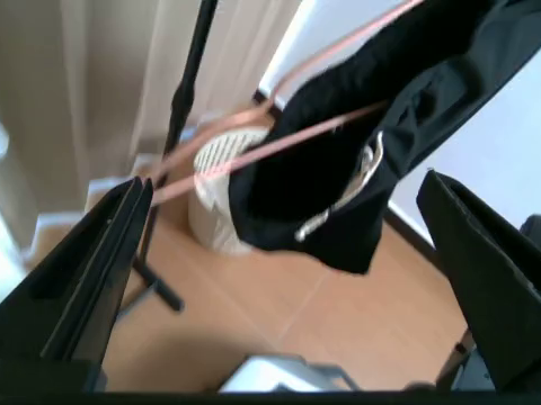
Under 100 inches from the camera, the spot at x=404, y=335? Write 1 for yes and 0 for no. 1
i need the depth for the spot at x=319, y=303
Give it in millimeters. Around 1462 millimeters
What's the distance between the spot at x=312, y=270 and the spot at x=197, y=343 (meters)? Around 0.573 meters
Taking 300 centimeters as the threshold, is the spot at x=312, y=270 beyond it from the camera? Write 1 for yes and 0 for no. 0
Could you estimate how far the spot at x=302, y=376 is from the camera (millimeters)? Around 979 millimeters
